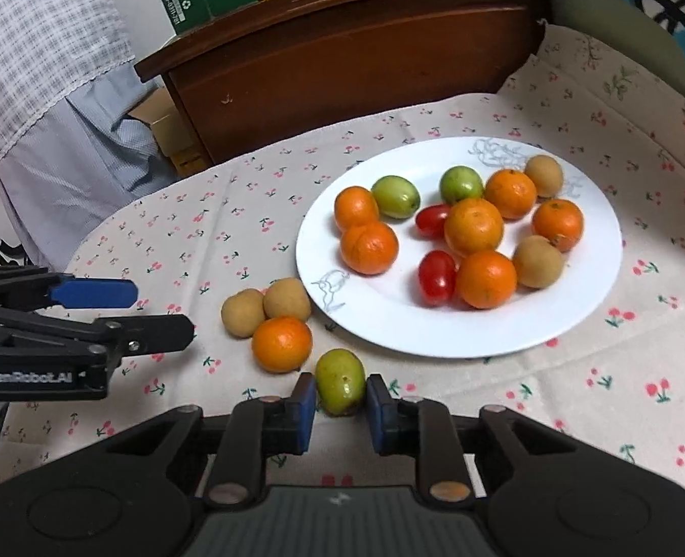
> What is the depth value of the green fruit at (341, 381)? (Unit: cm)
14.4 cm, roughly.
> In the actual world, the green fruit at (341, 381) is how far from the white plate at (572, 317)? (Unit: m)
0.110 m or so.
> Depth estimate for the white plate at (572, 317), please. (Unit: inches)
That's 6.0 in.
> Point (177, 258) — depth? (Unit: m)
Maybe 0.304 m.
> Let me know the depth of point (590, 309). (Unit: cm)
Point (590, 309) sits about 15.1 cm away.
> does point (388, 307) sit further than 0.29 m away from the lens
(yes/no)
no
